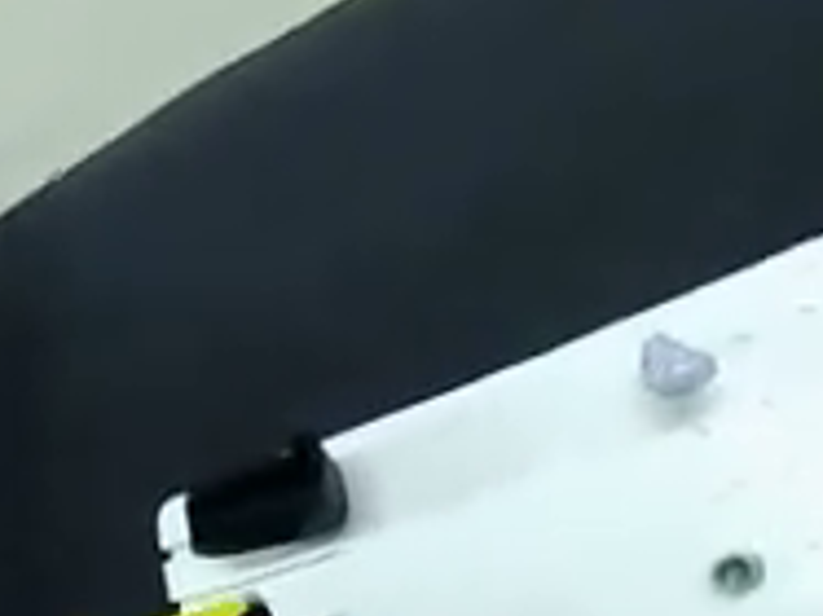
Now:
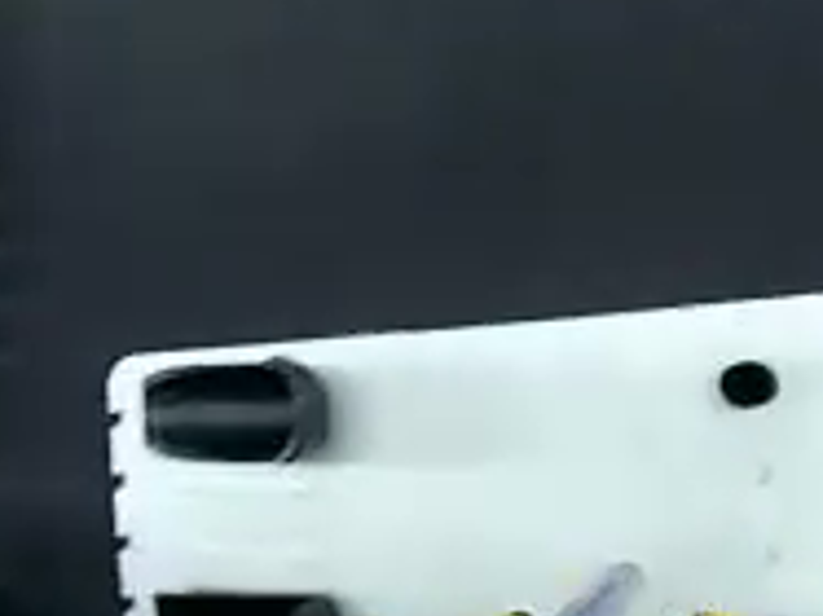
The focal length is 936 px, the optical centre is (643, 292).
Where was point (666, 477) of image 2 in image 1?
[624, 462]
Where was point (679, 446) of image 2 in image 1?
[627, 434]
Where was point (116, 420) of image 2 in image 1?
[167, 555]
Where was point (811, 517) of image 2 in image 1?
[747, 456]
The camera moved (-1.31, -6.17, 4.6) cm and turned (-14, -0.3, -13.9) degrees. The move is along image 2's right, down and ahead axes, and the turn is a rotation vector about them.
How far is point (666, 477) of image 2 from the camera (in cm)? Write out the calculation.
Match in image 1: (624, 462)
Lens distortion: small
Corrected for the turn = (624, 462) rotated by (14, 0.3, 13.9) degrees = (617, 225)
Parallax in y = 225 - 477 = -252 px
Pixels from centre = 225 - 292 = -67 px
Depth = (focal length × move down - pixels from centre × move ahead) / parallax = (936 × (-6.17) - (-67) × 4.6) / (-252) = (-5775.12 - (-308.2)) / (-252) = -5466.92 / (-252) = 21.7 cm
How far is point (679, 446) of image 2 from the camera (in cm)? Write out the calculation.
Match in image 1: (627, 434)
Lens distortion: small
Corrected for the turn = (627, 434) rotated by (14, 0.3, 13.9) degrees = (626, 199)
Parallax in y = 199 - 446 = -247 px
Pixels from centre = 199 - 292 = -93 px
Depth = (focal length × move down - pixels from centre × move ahead) / parallax = (936 × (-6.17) - (-93) × 4.6) / (-247) = (-5775.12 - (-427.8)) / (-247) = -5347.32 / (-247) = 21.6 cm
